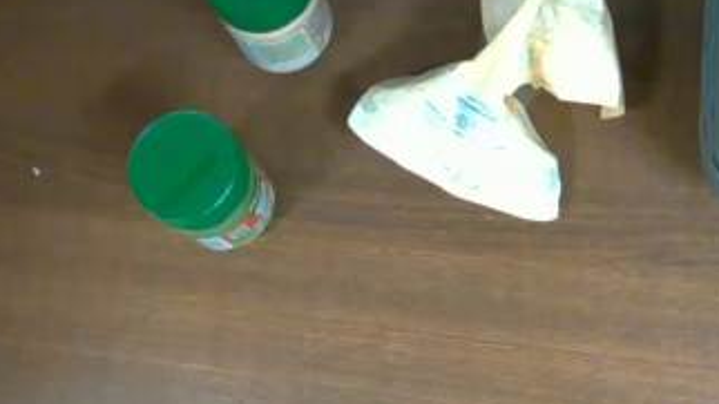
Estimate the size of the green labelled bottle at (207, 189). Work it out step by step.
True size: about 9.6 cm
Opposite edges: (146, 128), (256, 238)
Size in the image = sqrt((256 - 146)^2 + (238 - 128)^2) = 156 px
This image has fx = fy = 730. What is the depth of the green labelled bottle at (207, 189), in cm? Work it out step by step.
Distance = focal length * true size / size in the image = 730 * 9.6 / 156 = 44.9 cm
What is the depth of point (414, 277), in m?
0.471
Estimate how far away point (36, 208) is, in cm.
51.5
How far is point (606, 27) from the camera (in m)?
0.421
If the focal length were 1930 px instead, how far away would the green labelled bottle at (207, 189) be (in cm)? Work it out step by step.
Distance = focal length * true size / size in the image = 1930 * 9.6 / 156 = 118.8 cm
